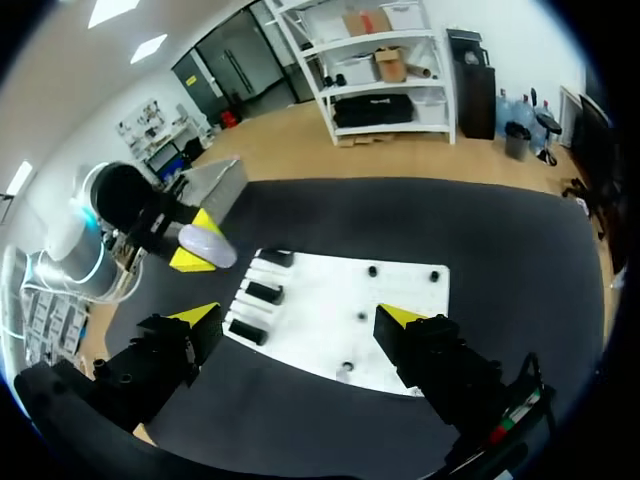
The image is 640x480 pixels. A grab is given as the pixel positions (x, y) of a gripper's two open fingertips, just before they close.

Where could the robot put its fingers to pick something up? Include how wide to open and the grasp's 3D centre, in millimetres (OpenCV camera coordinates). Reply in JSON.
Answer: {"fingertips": [[264, 309], [275, 284]], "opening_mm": 41, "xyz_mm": [-51, 89, 287]}

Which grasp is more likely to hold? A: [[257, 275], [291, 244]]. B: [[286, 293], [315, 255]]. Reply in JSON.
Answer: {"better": "A", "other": "misses"}

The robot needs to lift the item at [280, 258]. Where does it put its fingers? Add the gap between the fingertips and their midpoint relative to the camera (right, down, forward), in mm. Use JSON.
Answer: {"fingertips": [[274, 272], [283, 249]], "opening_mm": 40, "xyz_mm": [-42, 42, 323]}

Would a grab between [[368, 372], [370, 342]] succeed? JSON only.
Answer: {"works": false, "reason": "misses"}

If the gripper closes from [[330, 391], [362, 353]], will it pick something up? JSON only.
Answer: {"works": true}

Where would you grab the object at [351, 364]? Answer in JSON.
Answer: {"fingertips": [[332, 370], [363, 371]]}

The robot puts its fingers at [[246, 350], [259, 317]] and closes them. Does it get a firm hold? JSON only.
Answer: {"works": true}

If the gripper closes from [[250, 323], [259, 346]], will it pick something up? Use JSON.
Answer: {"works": false, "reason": "too_narrow"}

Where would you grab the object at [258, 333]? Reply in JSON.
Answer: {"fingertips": [[249, 348], [260, 321]]}

